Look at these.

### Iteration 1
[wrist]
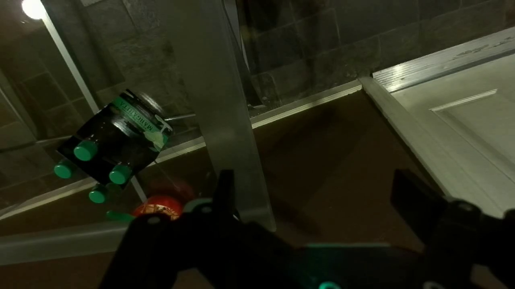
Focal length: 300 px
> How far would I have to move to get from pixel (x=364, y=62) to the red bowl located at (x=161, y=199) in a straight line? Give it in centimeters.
Straight line: 103 cm.

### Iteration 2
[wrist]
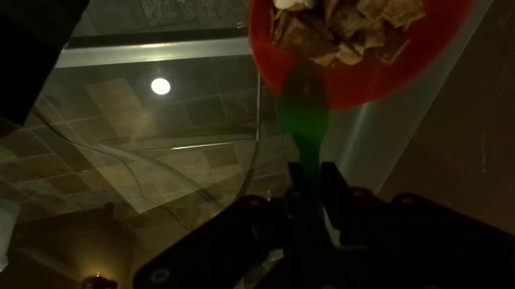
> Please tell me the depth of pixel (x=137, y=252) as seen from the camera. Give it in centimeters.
Estimated at 217 cm.

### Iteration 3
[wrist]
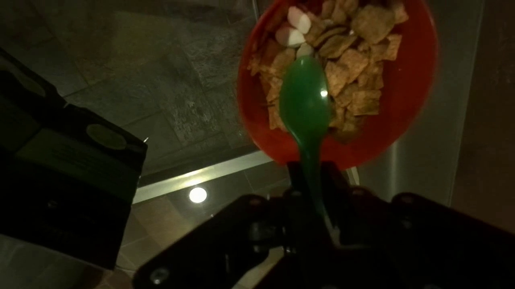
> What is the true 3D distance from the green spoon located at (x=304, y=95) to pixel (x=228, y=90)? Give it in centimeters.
It comes to 88 cm.
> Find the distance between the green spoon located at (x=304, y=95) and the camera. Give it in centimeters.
Maybe 17 cm.
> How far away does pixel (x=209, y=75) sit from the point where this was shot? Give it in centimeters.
Roughly 98 cm.

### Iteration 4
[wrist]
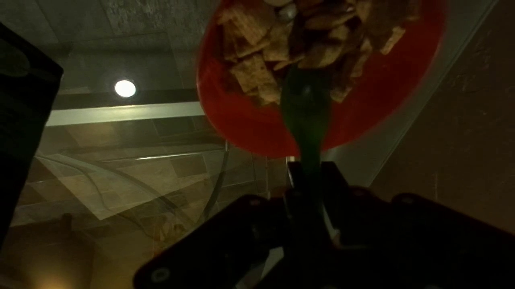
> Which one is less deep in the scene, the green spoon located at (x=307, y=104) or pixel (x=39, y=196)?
The green spoon located at (x=307, y=104) is nearer.
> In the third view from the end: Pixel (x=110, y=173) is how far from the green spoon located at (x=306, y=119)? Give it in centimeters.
It's about 145 cm.
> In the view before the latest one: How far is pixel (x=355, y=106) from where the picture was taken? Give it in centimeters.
I'd estimate 20 cm.
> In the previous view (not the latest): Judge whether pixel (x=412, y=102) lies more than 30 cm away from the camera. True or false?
false
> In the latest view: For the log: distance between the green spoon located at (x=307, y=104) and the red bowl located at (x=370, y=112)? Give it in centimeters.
The distance is about 5 cm.
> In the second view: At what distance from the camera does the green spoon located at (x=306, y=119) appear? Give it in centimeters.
The camera is 17 cm from the green spoon located at (x=306, y=119).
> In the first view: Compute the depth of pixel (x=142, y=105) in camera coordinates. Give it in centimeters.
54 cm or so.
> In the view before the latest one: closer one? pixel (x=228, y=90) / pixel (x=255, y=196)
Pretty sure it's pixel (x=255, y=196).
